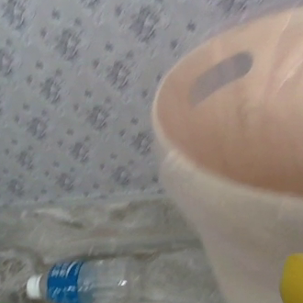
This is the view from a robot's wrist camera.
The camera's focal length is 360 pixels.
Determine the left-right offset of the blue-labelled bottle located at [77, 281] from the fingertips. Report lengths in cm. Return JSON. Positive means right.
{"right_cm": -3.1}
gripper pushed 15 centimetres where it points... still short of the blue-labelled bottle located at [77, 281]? Return JSON.
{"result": true}
up or down in the cam view to aim at the blue-labelled bottle located at [77, 281]
Return JSON.
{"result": "down"}
